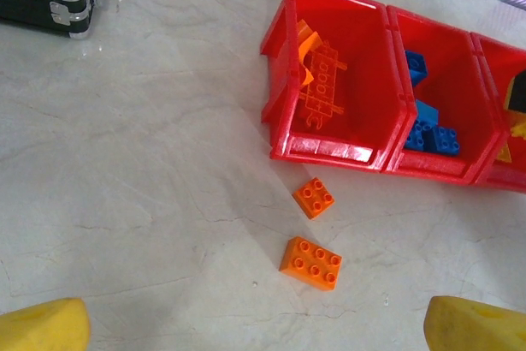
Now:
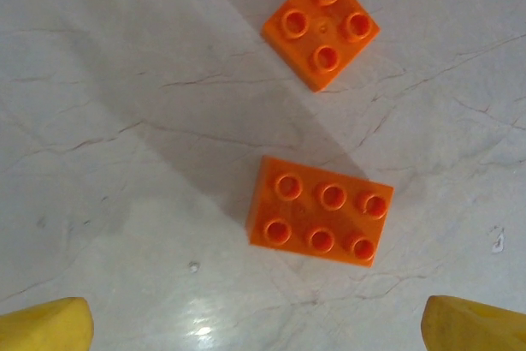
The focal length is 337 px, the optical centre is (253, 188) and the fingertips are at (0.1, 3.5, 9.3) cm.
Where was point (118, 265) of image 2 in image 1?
[222, 276]
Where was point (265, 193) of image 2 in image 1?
[295, 248]
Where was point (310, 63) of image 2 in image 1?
[311, 207]
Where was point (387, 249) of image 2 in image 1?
[338, 293]
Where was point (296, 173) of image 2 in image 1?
[308, 242]
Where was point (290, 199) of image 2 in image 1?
[305, 251]
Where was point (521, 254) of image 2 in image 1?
[397, 309]
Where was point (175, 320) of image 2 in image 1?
[242, 311]
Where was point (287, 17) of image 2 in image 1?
[305, 190]
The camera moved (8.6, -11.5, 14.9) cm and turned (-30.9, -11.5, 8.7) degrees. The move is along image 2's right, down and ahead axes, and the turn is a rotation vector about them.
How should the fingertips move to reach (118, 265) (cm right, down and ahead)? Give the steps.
In image 1: (222, 276)
Lens distortion: small
Corrected for the turn = (222, 276) rotated by (30.9, 11.5, -8.7) degrees = (291, 88)
Shift in y = 88 − 265 = -177 px
Pixels from centre = 88 − 188 = -100 px
Depth = (focal length × move down − pixels from centre × move ahead) / shift = (337 × (-11.5) − (-100) × 14.9) / (-177) = (-3875.5 − (-1490)) / (-177) = -2385.5 / (-177) = 13.5 cm
Right of the camera = (x − centre x) × depth / focal length = (118 − 253) × 13.5 / 337 = -5.4 cm
Down from the camera = (y − centre y) × depth / focal length = (265 − 188) × 13.5 / 337 = 3.1 cm
From the fingertips = (right, down, depth) − fingertips = (-5.4, 3.1, 13.5) − (0.1, 3.5, 9.3) = (-5.5, -0.4, 4.2) cm
Would closing now pinch that exact spot? no
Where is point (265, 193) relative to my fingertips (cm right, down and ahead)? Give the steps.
In image 1: (295, 248)
Lens distortion: small
Corrected for the turn = (295, 248) rotated by (30.9, 11.5, -8.7) degrees = (367, 44)
Shift in y = 44 − 193 = -149 px
Pixels from centre = 44 − 188 = -144 px
Depth = (focal length × move down − pixels from centre × move ahead) / shift = (337 × (-11.5) − (-144) × 14.9) / (-149) = (-3875.5 − (-2145.6)) / (-149) = -1729.9 / (-149) = 11.6 cm
Right of the camera = (x − centre x) × depth / focal length = (265 − 253) × 11.6 / 337 = 0.4 cm
Down from the camera = (y − centre y) × depth / focal length = (193 − 188) × 11.6 / 337 = 0.2 cm
From the fingertips = (right, down, depth) − fingertips = (0.4, 0.2, 11.6) − (0.1, 3.5, 9.3) = (0.3, -3.3, 2.3) cm
Would closing now pinch that exact spot? no
